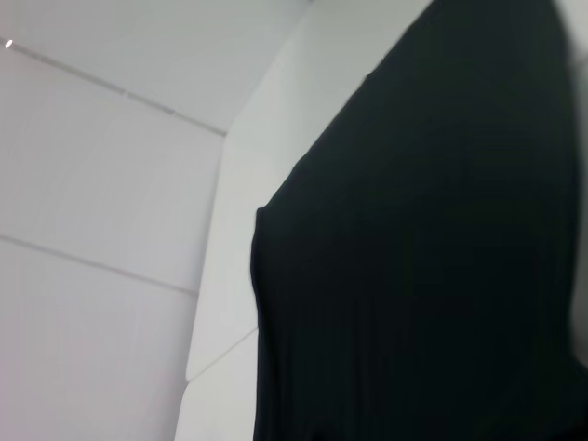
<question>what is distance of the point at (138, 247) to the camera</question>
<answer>Looks like 107.4 cm.</answer>
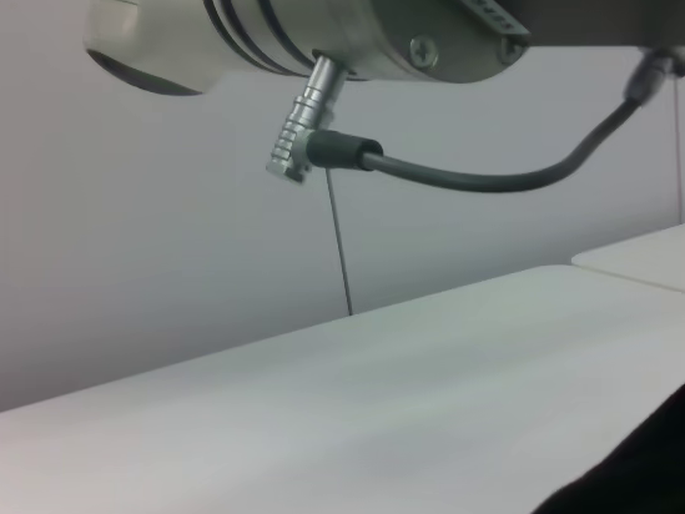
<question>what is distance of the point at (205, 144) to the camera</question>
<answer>Looks like 67.9 cm.</answer>
